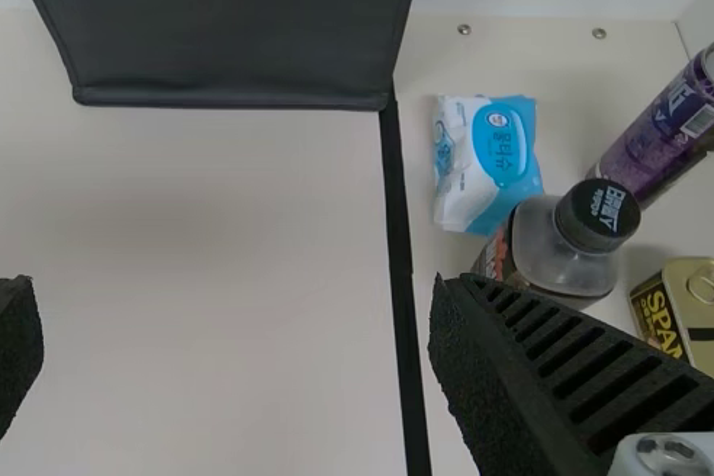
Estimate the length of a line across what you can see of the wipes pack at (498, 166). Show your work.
True span: about 8.3 cm
Opposite edges: (436, 166), (537, 166)
Span in pixels = 537 - 436 = 101 px
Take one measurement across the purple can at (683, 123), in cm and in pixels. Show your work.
True span: about 5.4 cm
Opposite edges: (656, 97), (712, 150)
Span in pixels = sqrt((712 - 656)^2 + (150 - 97)^2) = 77 px
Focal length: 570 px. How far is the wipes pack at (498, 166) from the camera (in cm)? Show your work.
Distance = focal length * true span / span in pixels = 570 * 8.3 / 101 = 46.8 cm
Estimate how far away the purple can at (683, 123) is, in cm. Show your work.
Distance = focal length * true span / span in pixels = 570 * 5.4 / 77 = 40.0 cm
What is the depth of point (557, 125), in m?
0.545
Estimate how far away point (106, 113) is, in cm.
54.1
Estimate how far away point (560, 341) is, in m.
0.086
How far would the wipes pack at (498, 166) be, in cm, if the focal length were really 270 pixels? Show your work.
Distance = focal length * true span / span in pixels = 270 * 8.3 / 101 = 22.2 cm
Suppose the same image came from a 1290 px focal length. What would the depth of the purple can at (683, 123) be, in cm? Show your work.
Distance = focal length * true span / span in pixels = 1290 * 5.4 / 77 = 90.5 cm
